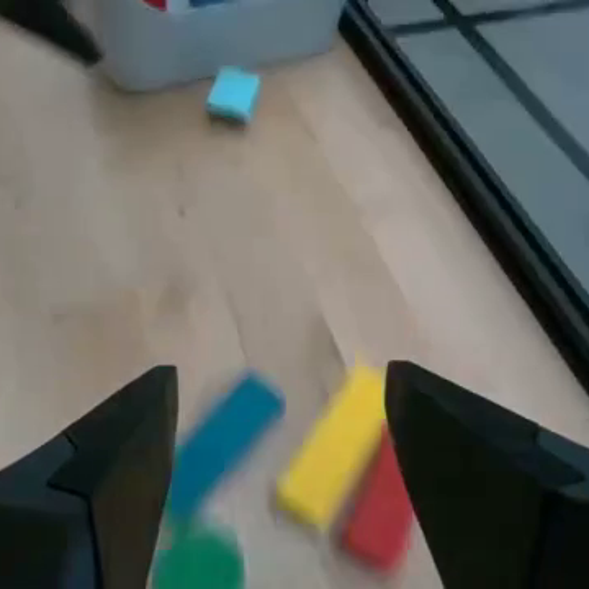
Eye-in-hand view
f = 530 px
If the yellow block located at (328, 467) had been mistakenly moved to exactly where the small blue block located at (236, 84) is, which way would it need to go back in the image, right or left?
right

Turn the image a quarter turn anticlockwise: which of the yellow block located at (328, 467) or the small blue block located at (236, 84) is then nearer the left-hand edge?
the small blue block

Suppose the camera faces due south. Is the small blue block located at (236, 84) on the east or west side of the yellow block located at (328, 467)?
east

